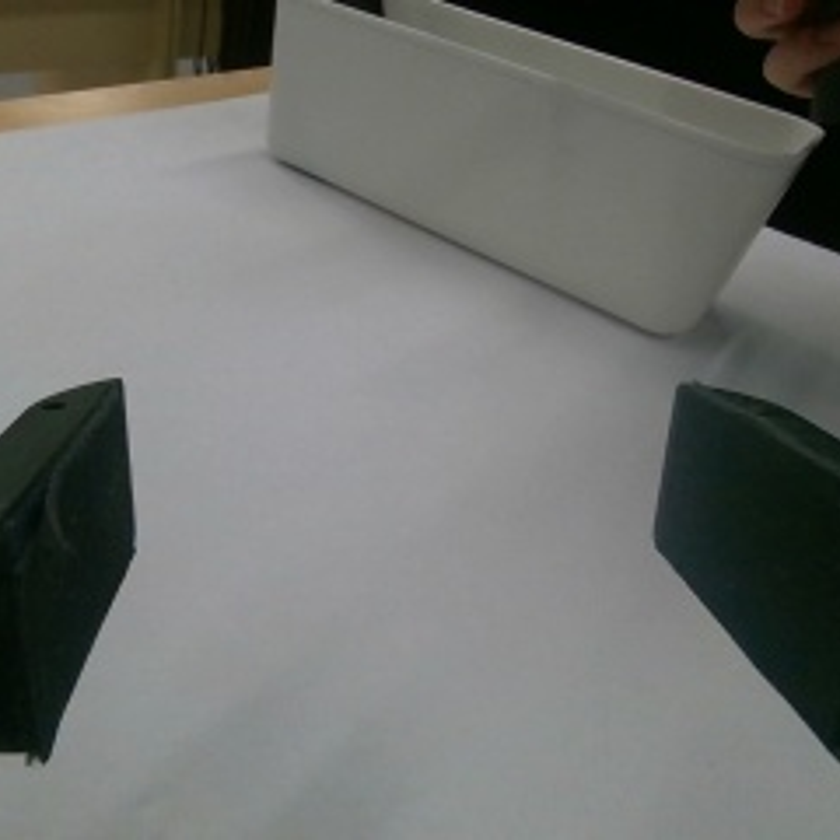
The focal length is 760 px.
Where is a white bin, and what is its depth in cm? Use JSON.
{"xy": [523, 159], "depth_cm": 35.8}
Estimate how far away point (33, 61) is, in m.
1.515
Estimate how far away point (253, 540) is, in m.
0.222
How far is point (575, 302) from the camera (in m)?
0.377
